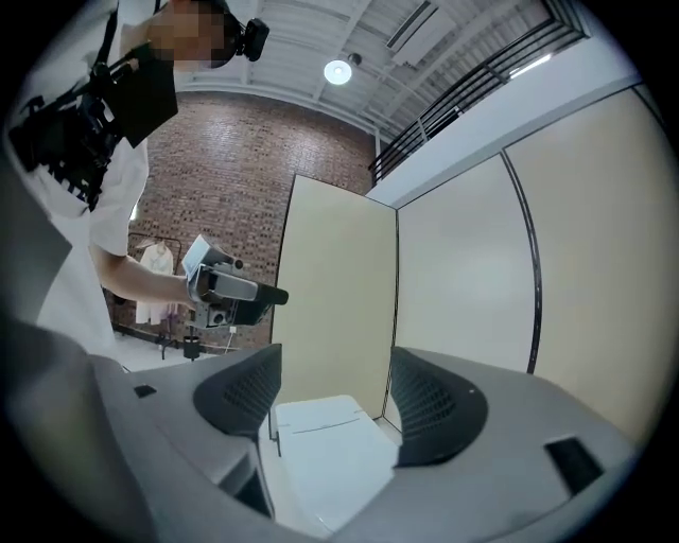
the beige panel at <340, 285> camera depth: 0.992 meters
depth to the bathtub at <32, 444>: Not in frame
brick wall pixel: <232, 179>
